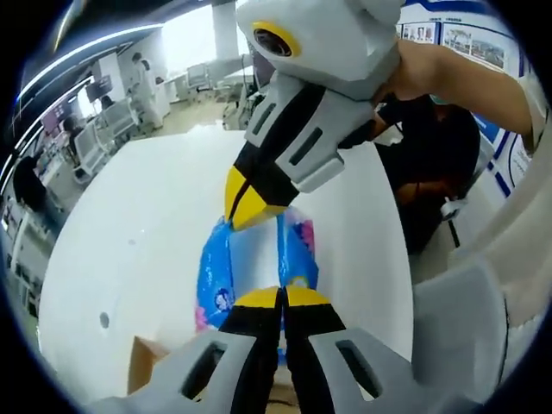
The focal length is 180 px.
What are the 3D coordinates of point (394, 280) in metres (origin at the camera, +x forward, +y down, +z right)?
(0.264, 0.136, 0.202)

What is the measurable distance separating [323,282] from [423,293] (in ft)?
0.653

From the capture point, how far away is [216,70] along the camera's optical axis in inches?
119.94

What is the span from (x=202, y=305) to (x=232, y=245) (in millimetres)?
56

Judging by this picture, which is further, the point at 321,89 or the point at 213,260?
the point at 213,260

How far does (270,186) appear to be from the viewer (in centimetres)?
11.5

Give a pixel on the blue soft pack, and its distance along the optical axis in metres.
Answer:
(293, 250), 0.136 metres

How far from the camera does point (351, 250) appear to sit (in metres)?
0.310

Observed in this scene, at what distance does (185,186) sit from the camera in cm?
42.6

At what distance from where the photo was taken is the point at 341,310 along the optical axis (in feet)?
0.792

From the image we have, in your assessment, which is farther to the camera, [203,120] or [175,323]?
[203,120]

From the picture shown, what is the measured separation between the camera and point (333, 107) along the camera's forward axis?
3.53 inches

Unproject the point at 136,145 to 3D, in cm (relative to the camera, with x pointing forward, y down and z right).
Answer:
(63.7, -29.0, -70.6)

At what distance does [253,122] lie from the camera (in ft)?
0.415

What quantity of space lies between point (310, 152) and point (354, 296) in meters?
0.258

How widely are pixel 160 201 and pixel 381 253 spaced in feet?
1.708

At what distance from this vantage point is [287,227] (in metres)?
0.143

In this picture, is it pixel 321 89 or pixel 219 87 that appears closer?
pixel 321 89
